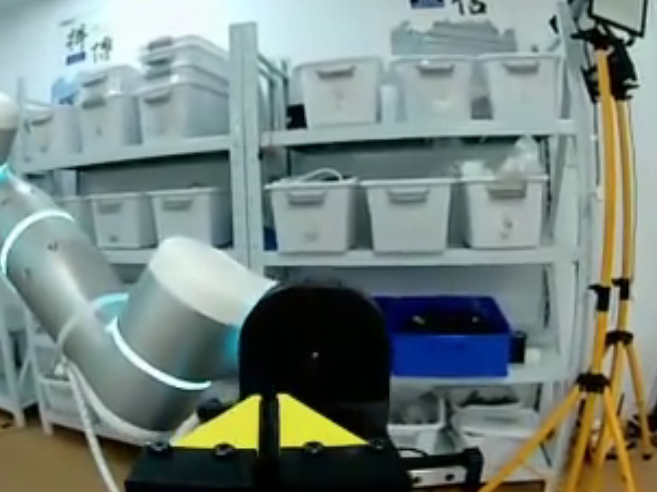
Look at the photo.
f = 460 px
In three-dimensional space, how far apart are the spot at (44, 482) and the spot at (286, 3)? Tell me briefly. The distance is about 2.5m.
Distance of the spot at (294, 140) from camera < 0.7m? no
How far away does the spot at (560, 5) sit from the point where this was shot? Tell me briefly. Depth: 1.3m.
